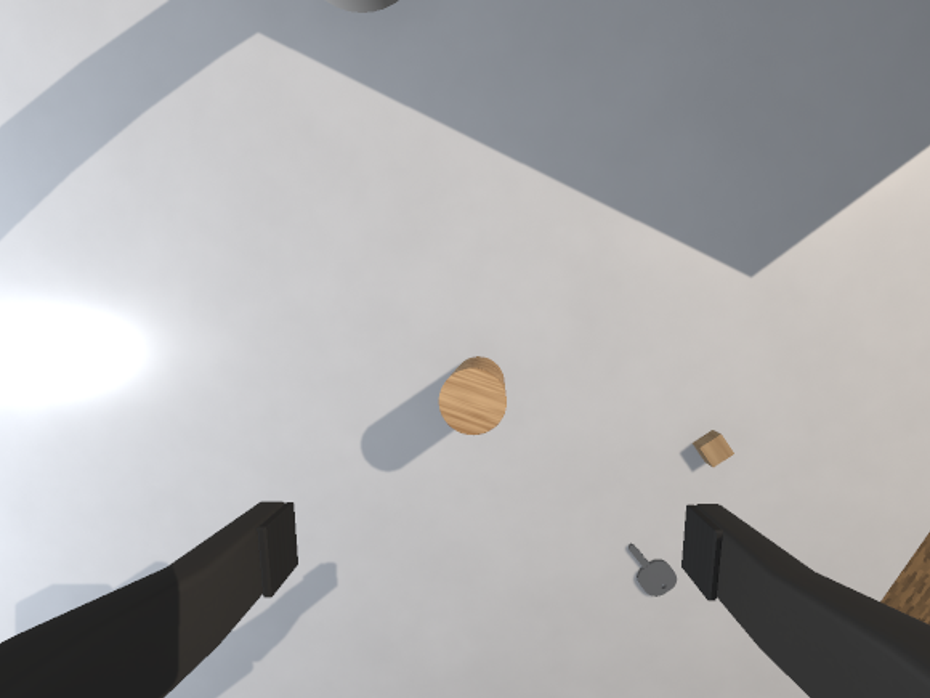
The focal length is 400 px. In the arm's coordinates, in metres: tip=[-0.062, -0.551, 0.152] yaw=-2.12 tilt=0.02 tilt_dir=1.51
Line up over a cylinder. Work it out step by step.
Cylinder: pixel (473, 397)
Going straight down, the gripper lands at: (493, 422)
Offset right in the picture ≈ -0.011 m
Offset up in the picture ≈ 0.014 m
Picture right, in the arm's axes = (cos(yaw), sin(yaw)) = (cos(-2.12), sin(-2.12)) = (-0.522, -0.853)
Picture up, in the arm's axes = (-sin(yaw), cos(yaw)) = (0.853, -0.522)
Move = offset right × picture right + offset up × picture up = -0.011 × (-0.522, -0.853) + 0.014 × (0.853, -0.522) = (0.018, 0.002) m
New position = tip + move = (-0.062, -0.551) + (0.018, 0.002) = (-0.044, -0.549) m
Length of the move = √(0.018² + 0.002²) = 0.018 m
Lined up already (within 0.02 m)? 0.018 < 0.02, so yes
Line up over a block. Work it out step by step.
Block: pixel (712, 448)
Going straight down, the gripper lands at: (493, 422)
Offset right in the picture ≈ 0.158 m
Offset up in the picture ≈ -0.034 m
Picture right, in the arm's axes = (cos(yaw), sin(yaw)) = (cos(-2.12), sin(-2.12)) = (-0.522, -0.853)
Picture up, in the arm's axes = (-sin(yaw), cos(yaw)) = (0.853, -0.522)
Move = offset right × picture right + offset up × picture up = 0.158 × (-0.522, -0.853) + (-0.034) × (0.853, -0.522) = (-0.111, -0.117) m
New position = tip + move = (-0.062, -0.551) + (-0.111, -0.117) = (-0.173, -0.668) m
Length of the move = √((-0.111)² + (-0.117)²) = 0.161 m
Lined up already (within 0.02 m)? 0.161 ≥ 0.02, so no
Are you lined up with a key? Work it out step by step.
Key: pixel (653, 575)
Going straight down, the gripper lands at: (493, 422)
Offset right in the picture ≈ 0.127 m
Offset up in the picture ≈ -0.140 m
Picture right, in the arm's axes = (cos(yaw), sin(yaw)) = (cos(-2.12), sin(-2.12)) = (-0.522, -0.853)
Picture up, in the arm's axes = (-sin(yaw), cos(yaw)) = (0.853, -0.522)
Move = offset right × picture right + offset up × picture up = 0.127 × (-0.522, -0.853) + (-0.140) × (0.853, -0.522) = (-0.186, -0.035) m
New position = tip + move = (-0.062, -0.551) + (-0.186, -0.035) = (-0.248, -0.586) m
Length of the move = √((-0.186)² + (-0.035)²) = 0.189 m
Lined up (within 0.02 m)? 0.189 ≥ 0.02, so no
